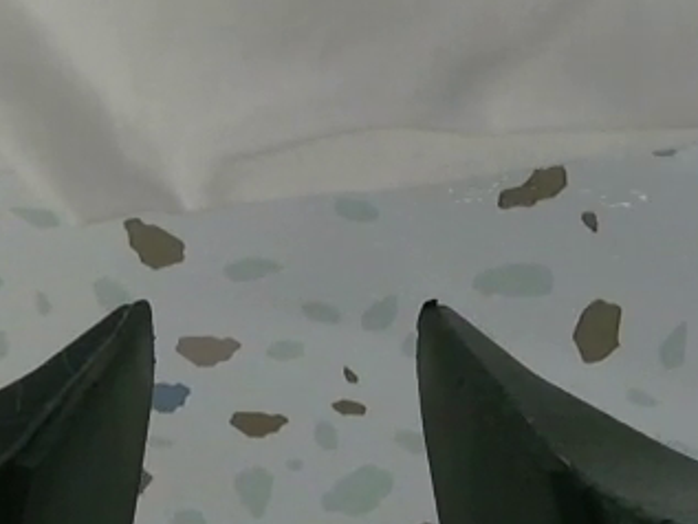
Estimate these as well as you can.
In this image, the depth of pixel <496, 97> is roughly 22 cm.
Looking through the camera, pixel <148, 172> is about 24 cm away.
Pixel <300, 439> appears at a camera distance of 28 cm.
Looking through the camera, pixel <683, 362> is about 24 cm away.
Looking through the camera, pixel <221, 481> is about 30 cm away.
